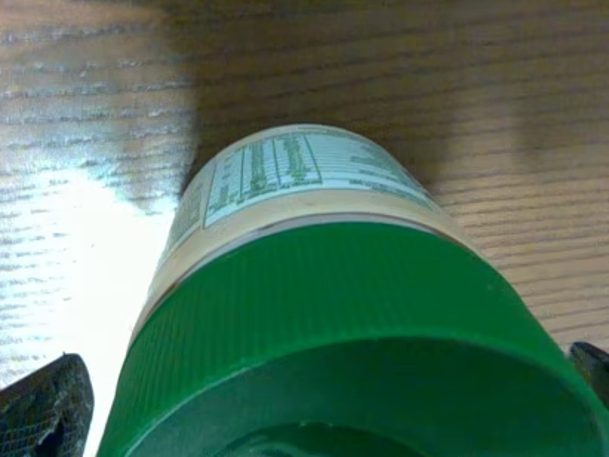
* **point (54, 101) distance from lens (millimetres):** 112
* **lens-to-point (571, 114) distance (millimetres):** 126
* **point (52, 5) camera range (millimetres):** 104
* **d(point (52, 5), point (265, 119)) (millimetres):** 52
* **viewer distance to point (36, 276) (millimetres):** 131
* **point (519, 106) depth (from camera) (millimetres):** 124
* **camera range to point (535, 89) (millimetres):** 123
